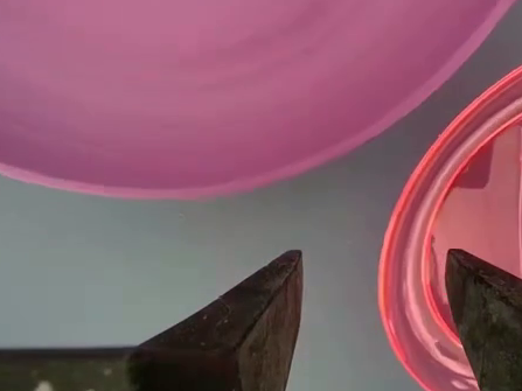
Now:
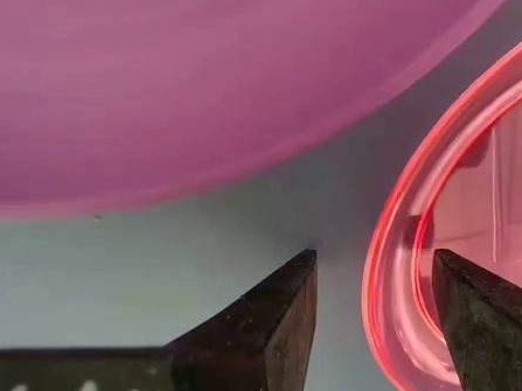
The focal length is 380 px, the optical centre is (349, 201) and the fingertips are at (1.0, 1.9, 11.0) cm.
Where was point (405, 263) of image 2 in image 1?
[418, 267]
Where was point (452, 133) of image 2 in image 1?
[451, 148]
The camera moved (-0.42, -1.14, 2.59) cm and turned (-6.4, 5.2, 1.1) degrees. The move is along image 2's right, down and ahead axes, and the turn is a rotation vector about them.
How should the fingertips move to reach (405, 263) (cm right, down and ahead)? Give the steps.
In image 1: (418, 267)
Lens distortion: small
Corrected for the turn = (418, 267) rotated by (6.4, -5.2, -1.1) degrees = (383, 222)
Disparity in y = 222 - 263 = -41 px
Pixels from centre = 222 - 201 = 21 px
Depth = (focal length * move down - pixels from centre * move ahead) / disparity = (380 * (-1.14) - 21 * 2.59) / (-41) = (-433.2 - 54.39) / (-41) = -487.59 / (-41) = 11.9 cm
Right of the camera = (x - centre x) * depth / focal length = (405 - 349) * 11.9 / 380 = 1.8 cm
Down from the camera = (y - centre y) * depth / focal length = (263 - 201) * 11.9 / 380 = 1.9 cm
From the fingertips = (right, down, depth) - fingertips = (1.8, 1.9, 11.9) - (1.0, 1.9, 11.0) = (0.8, 0.0, 0.9) cm
Would closing now pinch that exact spot? maybe
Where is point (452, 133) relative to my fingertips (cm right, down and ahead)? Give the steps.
In image 1: (451, 148)
Lens distortion: small
Corrected for the turn = (451, 148) rotated by (6.4, -5.2, -1.1) degrees = (415, 104)
Disparity in x = 415 - 452 = -37 px
Pixels from centre = 415 - 349 = 66 px
Depth = (focal length * move right - pixels from centre * move ahead) / disparity = (380 * (-0.42) - 66 * 2.59) / (-37) = (-159.6 - 170.94) / (-37) = -330.54 / (-37) = 8.9 cm
Right of the camera = (x - centre x) * depth / focal length = (452 - 349) * 8.9 / 380 = 2.4 cm
Down from the camera = (y - centre y) * depth / focal length = (133 - 201) * 8.9 / 380 = -1.6 cm
From the fingertips = (right, down, depth) - fingertips = (2.4, -1.6, 8.9) - (1.0, 1.9, 11.0) = (1.4, -3.5, -2.1) cm
Would closing now pinch that exact spot? no
